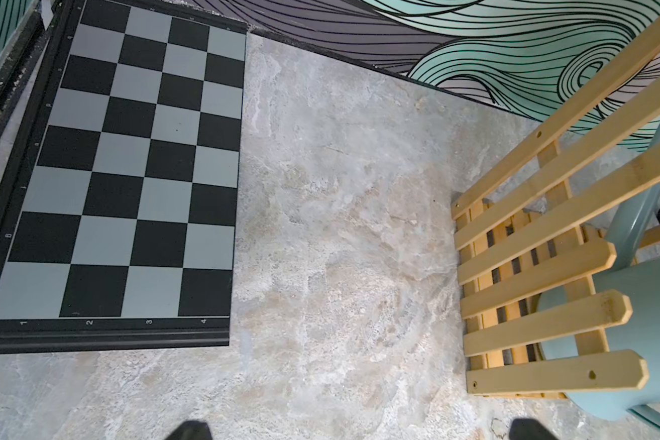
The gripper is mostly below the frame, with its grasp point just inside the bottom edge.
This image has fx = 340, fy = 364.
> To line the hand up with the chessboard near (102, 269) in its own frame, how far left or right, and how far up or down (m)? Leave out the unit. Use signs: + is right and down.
-0.18, 0.04
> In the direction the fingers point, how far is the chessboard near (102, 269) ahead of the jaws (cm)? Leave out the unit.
15
